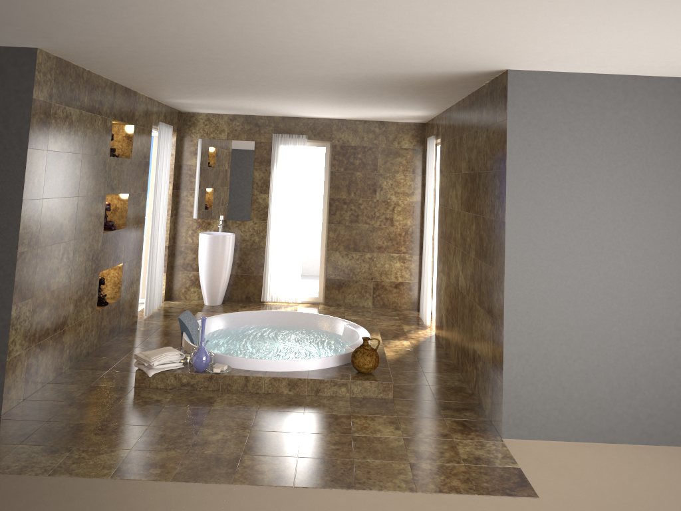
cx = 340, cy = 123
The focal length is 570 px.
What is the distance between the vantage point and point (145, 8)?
117 inches

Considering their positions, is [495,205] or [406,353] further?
[406,353]

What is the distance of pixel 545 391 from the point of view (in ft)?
12.7

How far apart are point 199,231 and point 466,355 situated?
4.11 m

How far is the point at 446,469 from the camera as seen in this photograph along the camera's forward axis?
3.38 metres

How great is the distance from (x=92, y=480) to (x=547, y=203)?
3219mm

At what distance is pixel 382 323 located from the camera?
268 inches

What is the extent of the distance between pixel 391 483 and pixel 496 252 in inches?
65.7

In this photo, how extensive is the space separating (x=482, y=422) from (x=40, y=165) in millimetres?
3672

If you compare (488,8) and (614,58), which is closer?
(488,8)

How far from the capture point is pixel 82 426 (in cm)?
372

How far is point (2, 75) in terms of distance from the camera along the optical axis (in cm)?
406

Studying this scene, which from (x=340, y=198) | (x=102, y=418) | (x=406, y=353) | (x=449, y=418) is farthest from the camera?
(x=340, y=198)

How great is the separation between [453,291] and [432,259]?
1.93 m

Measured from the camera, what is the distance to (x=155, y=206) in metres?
6.73

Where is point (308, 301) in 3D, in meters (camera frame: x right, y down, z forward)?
(-0.43, 2.39, 7.74)

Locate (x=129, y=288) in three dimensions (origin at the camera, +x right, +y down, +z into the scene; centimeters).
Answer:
(-225, 176, 614)

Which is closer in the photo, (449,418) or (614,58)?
(614,58)

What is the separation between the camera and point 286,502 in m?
2.97

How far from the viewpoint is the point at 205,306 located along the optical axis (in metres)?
7.28

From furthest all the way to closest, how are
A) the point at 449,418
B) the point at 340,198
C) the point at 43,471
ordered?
the point at 340,198 > the point at 449,418 > the point at 43,471

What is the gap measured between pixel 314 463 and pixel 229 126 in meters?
5.08

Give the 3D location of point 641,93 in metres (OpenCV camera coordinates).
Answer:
(2.13, -0.21, 4.07)
